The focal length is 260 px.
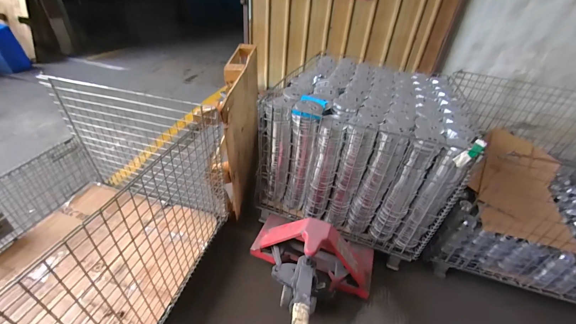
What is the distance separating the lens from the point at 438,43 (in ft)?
7.906

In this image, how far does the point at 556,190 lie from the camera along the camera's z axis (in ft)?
5.387

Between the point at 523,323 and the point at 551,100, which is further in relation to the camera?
the point at 551,100

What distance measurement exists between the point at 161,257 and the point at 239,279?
1.637ft

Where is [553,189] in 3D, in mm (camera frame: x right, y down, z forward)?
(1686, 175, 1649)

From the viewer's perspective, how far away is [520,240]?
1362mm

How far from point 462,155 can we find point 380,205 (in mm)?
478

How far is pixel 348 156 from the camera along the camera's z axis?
50.13 inches

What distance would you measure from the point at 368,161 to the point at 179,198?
34.46 inches

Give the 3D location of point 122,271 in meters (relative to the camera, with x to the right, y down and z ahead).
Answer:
(-0.526, 0.349, 0.826)

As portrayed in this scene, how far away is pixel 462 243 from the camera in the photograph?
1.492 meters

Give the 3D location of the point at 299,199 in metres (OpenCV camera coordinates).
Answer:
(0.070, 0.225, 1.575)

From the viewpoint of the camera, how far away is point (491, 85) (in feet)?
6.314

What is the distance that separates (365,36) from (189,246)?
2.428 meters

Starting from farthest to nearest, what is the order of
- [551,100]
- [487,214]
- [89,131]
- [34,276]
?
[551,100]
[89,131]
[487,214]
[34,276]

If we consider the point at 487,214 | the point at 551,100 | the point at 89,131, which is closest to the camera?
the point at 487,214

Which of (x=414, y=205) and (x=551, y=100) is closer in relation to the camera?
(x=414, y=205)

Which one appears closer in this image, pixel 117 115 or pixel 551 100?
pixel 117 115

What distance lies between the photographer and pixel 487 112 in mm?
2052

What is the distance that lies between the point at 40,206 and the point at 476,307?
8.607ft

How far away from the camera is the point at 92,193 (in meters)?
1.664

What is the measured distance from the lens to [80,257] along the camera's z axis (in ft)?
2.189

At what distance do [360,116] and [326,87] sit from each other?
1.115 feet
